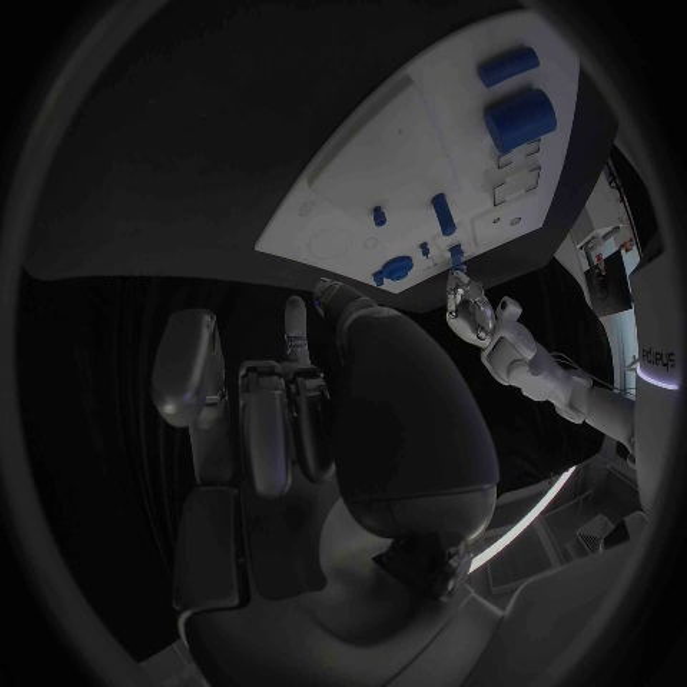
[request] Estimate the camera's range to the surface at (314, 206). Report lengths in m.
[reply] Roughly 0.184 meters
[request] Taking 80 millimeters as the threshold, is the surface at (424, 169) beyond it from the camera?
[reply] Yes
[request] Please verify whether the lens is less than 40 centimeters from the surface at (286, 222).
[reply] Yes
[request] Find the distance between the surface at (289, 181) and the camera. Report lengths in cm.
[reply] Roughly 15.5 centimeters
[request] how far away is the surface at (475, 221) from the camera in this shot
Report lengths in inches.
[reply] Roughly 9.1 inches
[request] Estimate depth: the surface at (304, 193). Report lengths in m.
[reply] Roughly 0.165 meters
